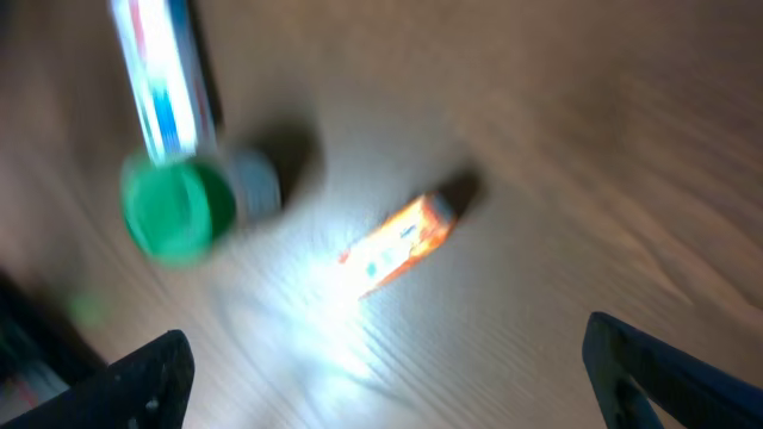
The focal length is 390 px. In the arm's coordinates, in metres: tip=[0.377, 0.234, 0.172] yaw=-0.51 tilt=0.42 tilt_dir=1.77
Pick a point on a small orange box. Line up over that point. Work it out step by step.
Small orange box: pixel (411, 234)
Going straight down, the gripper lands at: (451, 234)
Gap right in the picture ≈ -0.018 m
Gap up in the picture ≈ 0.007 m
Picture right, in the arm's axes = (cos(yaw), sin(yaw)) = (cos(-0.51), sin(-0.51)) = (0.873, -0.488)
Picture up, in the arm's axes = (-sin(yaw), cos(yaw)) = (0.488, 0.873)
Move = gap right · picture right + gap up · picture up = -0.018 · (0.873, -0.488) + 0.007 · (0.488, 0.873) = (-0.012, 0.015) m
New position = tip + move = (0.377, 0.234) + (-0.012, 0.015) = (0.365, 0.249) m
Distance to move = √((-0.012)² + 0.015²) = 0.019 m
Lined up to begin with (within 0.02 m)? 0.019 < 0.02, so yes
